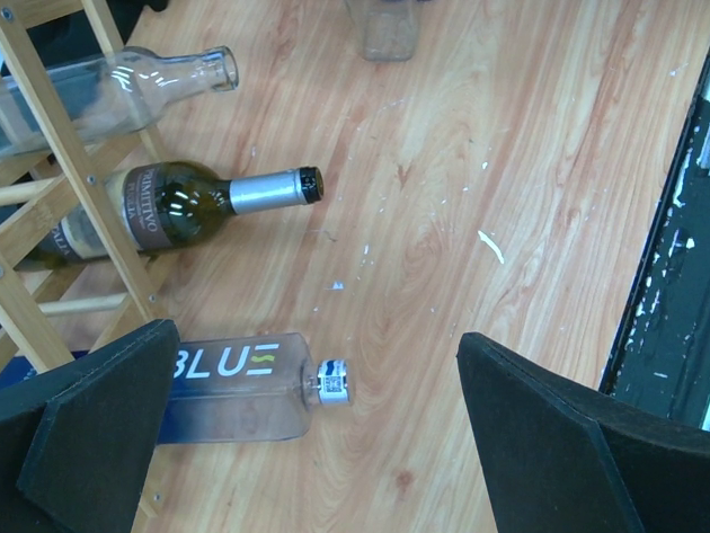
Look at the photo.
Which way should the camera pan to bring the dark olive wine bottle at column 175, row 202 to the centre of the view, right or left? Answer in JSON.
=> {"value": "left"}
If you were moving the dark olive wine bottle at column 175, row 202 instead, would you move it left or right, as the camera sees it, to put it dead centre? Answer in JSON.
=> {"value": "right"}
